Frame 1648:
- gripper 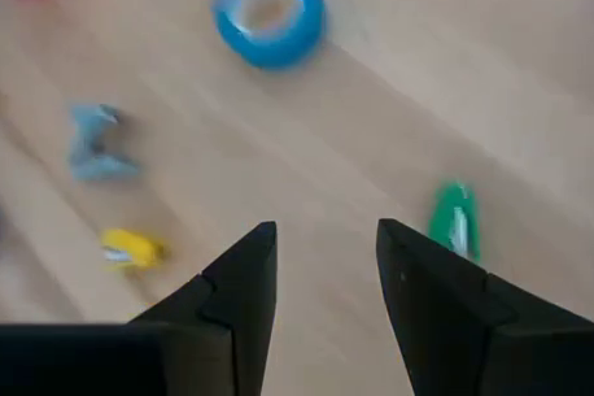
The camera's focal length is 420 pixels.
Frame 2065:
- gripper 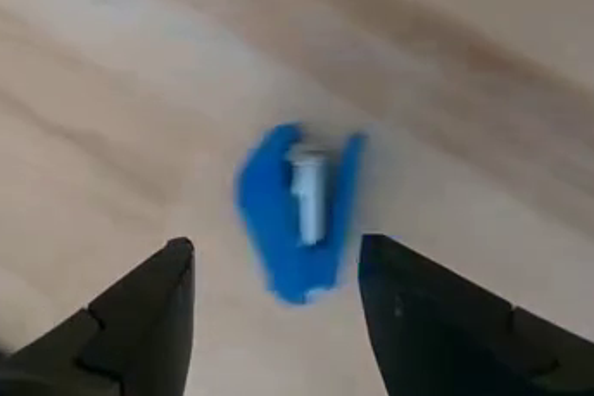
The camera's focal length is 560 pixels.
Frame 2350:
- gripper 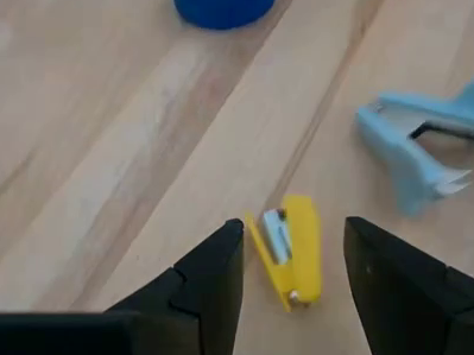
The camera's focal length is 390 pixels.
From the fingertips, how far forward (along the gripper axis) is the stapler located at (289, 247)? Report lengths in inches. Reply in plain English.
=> The along-axis distance from the fingertips to the stapler located at (289, 247) works out to 0.8 inches.
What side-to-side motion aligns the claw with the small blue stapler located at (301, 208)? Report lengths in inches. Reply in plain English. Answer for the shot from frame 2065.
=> The arm's lateral step to align the jaws with the small blue stapler located at (301, 208) is 0.3 inches to the right.
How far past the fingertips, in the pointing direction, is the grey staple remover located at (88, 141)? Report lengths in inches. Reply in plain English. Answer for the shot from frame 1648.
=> Projected onto the approach axis, the distance from the fingertips to the grey staple remover located at (88, 141) comes to 6.5 inches.
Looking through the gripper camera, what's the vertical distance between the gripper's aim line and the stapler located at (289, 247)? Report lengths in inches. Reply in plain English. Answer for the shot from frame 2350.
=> The gripper's vertical error to the stapler located at (289, 247), expressed in its own frame, is 0.7 inches down.
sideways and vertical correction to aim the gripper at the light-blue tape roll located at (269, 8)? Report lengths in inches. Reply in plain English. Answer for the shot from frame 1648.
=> You point straight at the light-blue tape roll located at (269, 8) after moving 0.8 inches to the left and 2.2 inches up.
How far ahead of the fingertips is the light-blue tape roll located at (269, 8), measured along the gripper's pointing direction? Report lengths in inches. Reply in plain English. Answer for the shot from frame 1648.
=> The fingertips would draw level with the light-blue tape roll located at (269, 8) after a forward move of 7.4 inches.
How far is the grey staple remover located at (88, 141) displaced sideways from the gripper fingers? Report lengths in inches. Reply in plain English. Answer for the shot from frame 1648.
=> Measured left/right from the fingertips, the grey staple remover located at (88, 141) sits 5.4 inches to the left.
